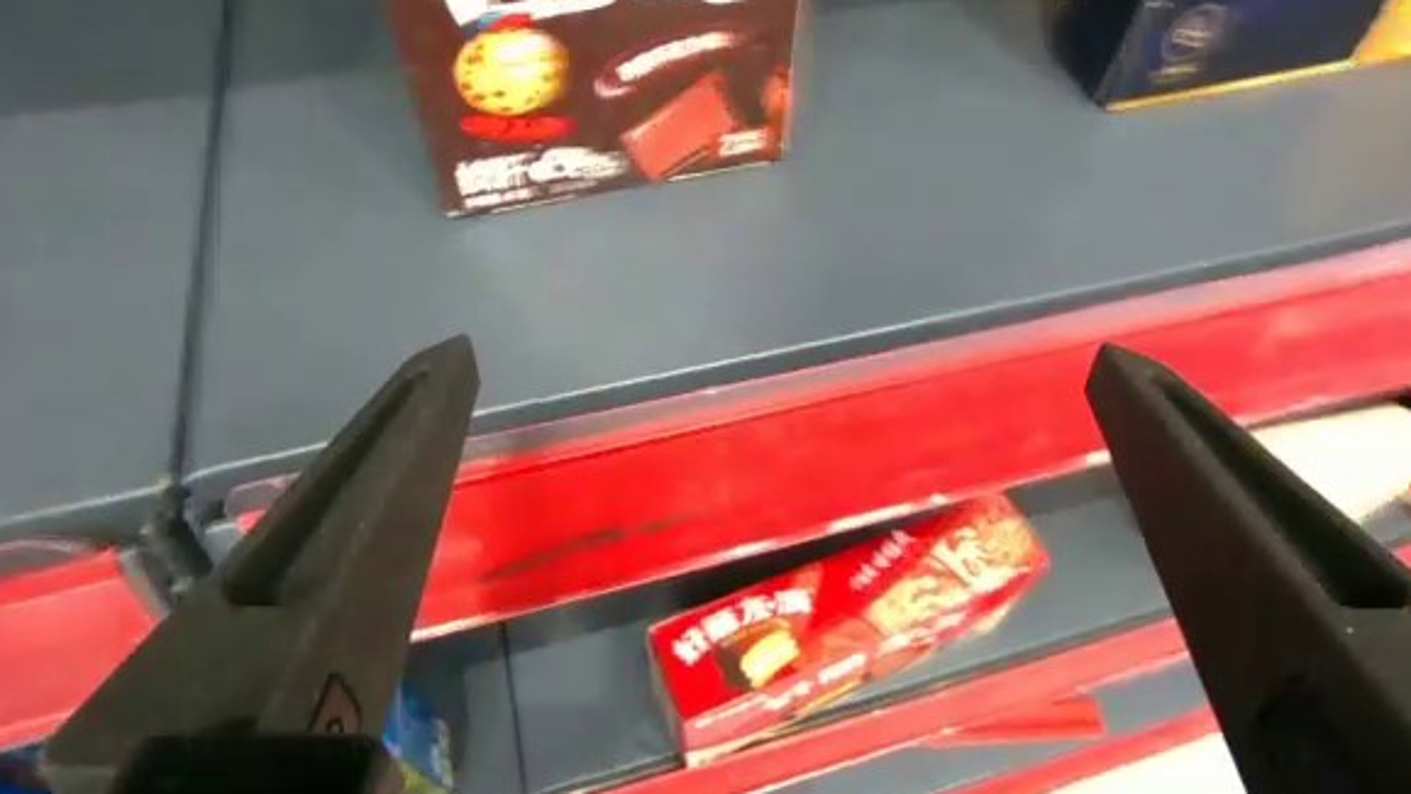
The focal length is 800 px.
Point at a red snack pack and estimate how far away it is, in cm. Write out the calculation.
Position in the image: (845, 624)
Edge pixels: (673, 696), (1046, 550)
Span in the image = sqrt((1046 - 673)^2 + (696 - 550)^2) = 401 px
Physical span: about 24.0 cm
Depth = focal length * physical span / span in the image = 800 * 24.0 / 401 = 47.9 cm
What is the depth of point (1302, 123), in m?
0.23
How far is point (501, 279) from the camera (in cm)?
18.6
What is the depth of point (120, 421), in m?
0.16
